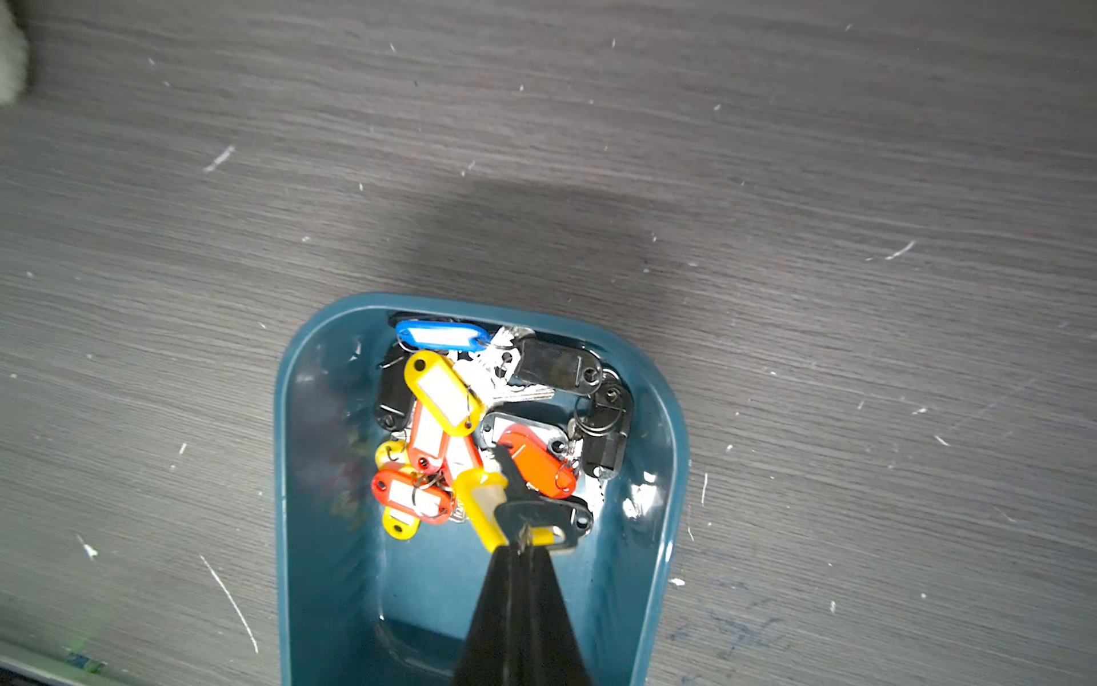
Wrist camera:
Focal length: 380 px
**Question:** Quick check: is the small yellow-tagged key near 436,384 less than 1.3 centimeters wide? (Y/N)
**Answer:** N.

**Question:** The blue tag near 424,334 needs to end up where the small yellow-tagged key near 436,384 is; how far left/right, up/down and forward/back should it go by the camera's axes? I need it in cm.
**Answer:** 0.2 centimeters right, then 2.3 centimeters down, then 1.3 centimeters forward.

